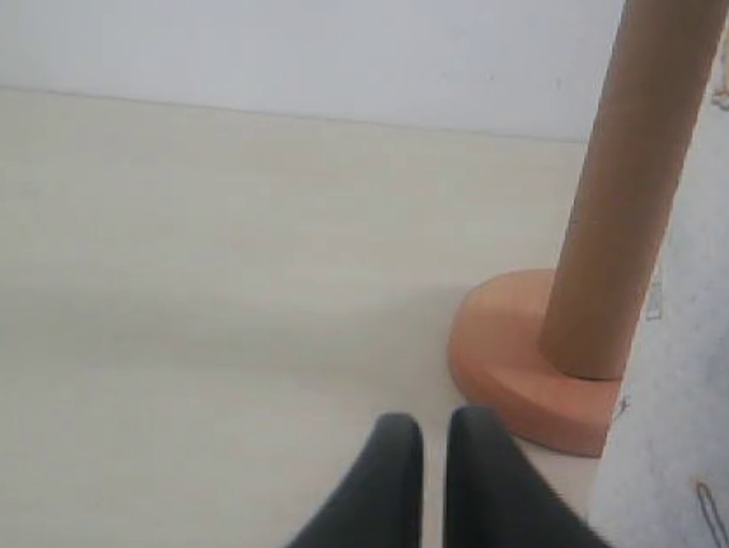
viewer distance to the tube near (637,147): 0.345m.
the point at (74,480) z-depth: 0.352m.
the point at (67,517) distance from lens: 0.337m.
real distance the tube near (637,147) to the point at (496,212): 0.229m.
